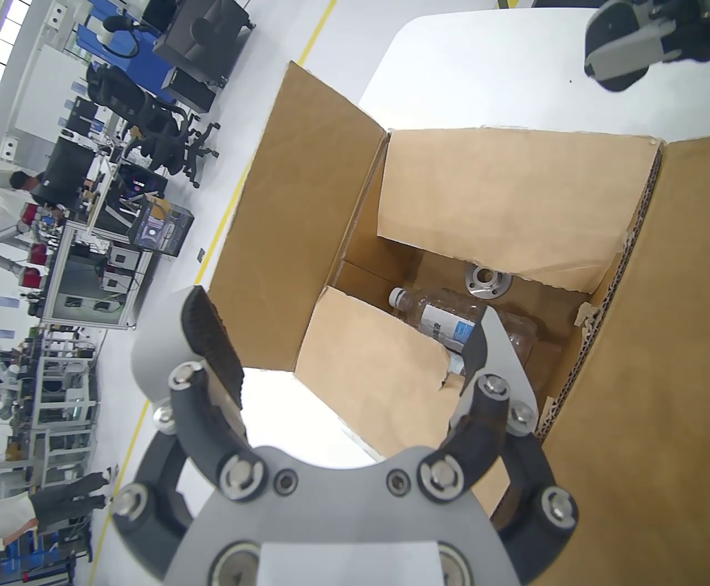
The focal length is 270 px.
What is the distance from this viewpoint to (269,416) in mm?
570

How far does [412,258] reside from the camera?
1.322 ft

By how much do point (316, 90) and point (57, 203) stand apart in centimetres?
349.8

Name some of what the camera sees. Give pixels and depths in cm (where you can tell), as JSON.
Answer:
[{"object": "clear plastic bottle", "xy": [438, 324]}, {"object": "round metal flange", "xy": [488, 281], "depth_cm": 33.8}]

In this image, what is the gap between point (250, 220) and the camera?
25.1 centimetres

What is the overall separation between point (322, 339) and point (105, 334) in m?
5.202

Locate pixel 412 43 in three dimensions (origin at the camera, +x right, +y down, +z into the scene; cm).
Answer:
(13.4, -51.1, 50.5)

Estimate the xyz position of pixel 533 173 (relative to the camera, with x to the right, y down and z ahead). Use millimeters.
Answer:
(153, -100, 209)

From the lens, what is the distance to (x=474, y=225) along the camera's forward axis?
24.8cm

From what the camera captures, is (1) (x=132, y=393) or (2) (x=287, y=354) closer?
(2) (x=287, y=354)

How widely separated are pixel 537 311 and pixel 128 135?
12.710ft

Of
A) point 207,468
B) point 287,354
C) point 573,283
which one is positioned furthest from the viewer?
point 287,354

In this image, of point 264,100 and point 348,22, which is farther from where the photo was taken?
point 264,100

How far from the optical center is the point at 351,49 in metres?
1.645

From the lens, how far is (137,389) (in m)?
2.718

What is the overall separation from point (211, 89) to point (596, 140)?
4089mm

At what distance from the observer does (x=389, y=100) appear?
518 millimetres

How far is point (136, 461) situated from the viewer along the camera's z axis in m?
2.438
